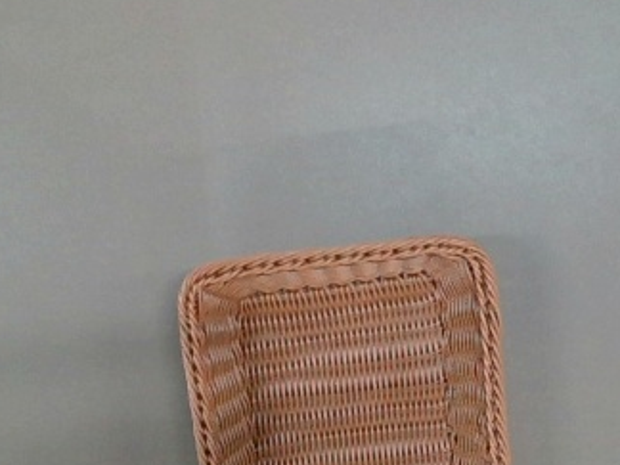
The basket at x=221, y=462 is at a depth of 23.0 in.
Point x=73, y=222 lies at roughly 25.1 in from the camera.
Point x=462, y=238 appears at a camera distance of 22.0 in.
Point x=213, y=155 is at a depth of 24.7 in.
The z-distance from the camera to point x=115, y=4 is 24.7 in.
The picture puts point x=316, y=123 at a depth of 24.4 in.
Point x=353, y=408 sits 24.5 in from the camera.
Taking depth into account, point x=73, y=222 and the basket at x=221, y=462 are 9.3 in apart.
